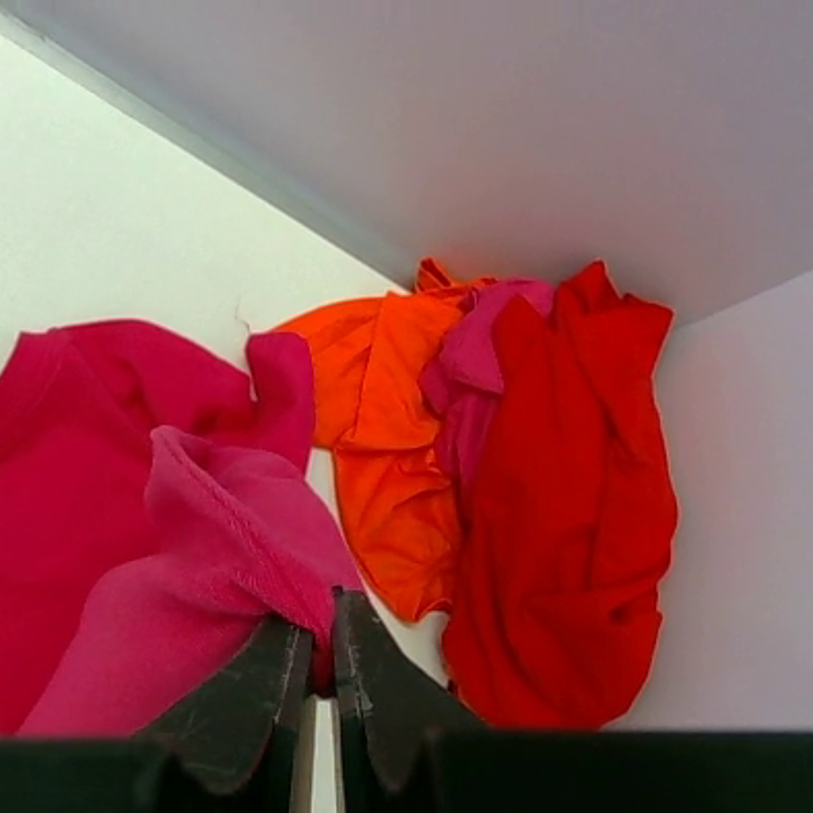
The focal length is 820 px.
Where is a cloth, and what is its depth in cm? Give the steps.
Position in the image: (549, 638)
Endpoints: (475, 481), (675, 515)
Apparent span = √((675 − 475)² + (515 − 481)²) = 203 px
True span ≈ 13.0 cm
Distance from the camera = focal length × true span ÷ apparent span = 820 × 13.0 ÷ 203 = 52.5 cm
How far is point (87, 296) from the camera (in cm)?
51.3
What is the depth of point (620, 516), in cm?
51.6
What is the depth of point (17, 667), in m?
0.443
